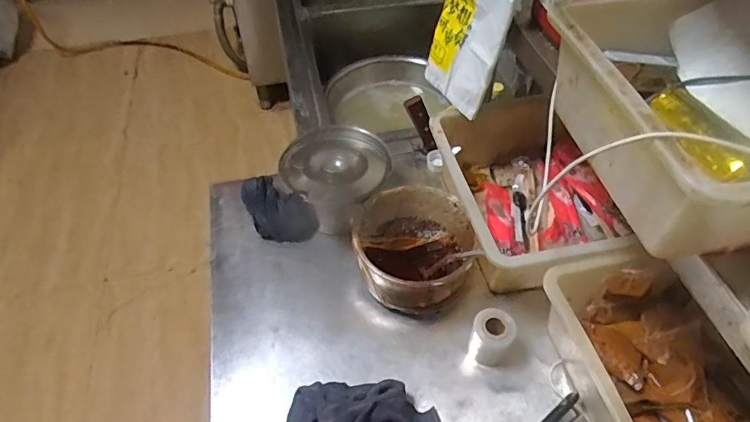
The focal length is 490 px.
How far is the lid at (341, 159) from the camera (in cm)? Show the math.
Edges: (277, 166), (392, 166)
Physical size: about 18.6 cm
Apparent size = 392 - 277 = 115 px
Depth = focal length * physical size / apparent size = 490 * 18.6 / 115 = 79.3 cm
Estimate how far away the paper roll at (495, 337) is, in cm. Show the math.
Edges: (492, 308), (492, 366)
Physical size: about 7.8 cm
Apparent size = 366 - 308 = 58 px
Depth = focal length * physical size / apparent size = 490 * 7.8 / 58 = 65.9 cm
